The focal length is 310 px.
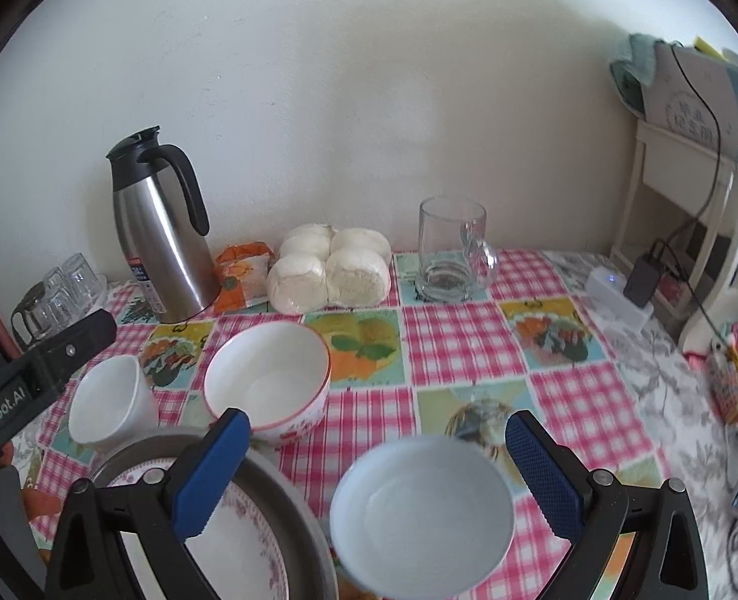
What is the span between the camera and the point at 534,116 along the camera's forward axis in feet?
1.24

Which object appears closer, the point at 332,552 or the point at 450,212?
the point at 332,552

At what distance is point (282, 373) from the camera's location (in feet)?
0.96

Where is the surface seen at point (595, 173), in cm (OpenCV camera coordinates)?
(41.1, -24.2, 41.7)

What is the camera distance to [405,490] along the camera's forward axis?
0.18m

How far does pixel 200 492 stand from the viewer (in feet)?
0.21

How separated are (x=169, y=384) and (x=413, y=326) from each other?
0.989 ft

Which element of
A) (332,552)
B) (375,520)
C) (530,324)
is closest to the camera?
(332,552)

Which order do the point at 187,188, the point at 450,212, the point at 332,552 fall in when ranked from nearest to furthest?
the point at 332,552
the point at 187,188
the point at 450,212

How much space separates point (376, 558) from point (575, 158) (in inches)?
23.87

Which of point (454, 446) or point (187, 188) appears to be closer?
point (454, 446)

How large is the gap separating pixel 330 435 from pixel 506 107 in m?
0.50

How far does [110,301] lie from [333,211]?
0.49 meters

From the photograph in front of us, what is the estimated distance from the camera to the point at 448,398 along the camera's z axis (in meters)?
0.27

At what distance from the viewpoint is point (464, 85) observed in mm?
359

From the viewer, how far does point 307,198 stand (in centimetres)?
47.3

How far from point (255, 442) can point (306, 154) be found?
1.307 feet

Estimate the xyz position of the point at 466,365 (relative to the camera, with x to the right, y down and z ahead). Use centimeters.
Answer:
(10.0, 6.6, 29.9)

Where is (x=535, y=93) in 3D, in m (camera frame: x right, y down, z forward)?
(0.257, -0.332, 0.351)

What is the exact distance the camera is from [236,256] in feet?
1.46

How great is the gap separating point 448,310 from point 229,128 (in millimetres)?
425

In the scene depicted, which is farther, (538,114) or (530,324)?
(538,114)

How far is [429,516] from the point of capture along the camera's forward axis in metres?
0.17
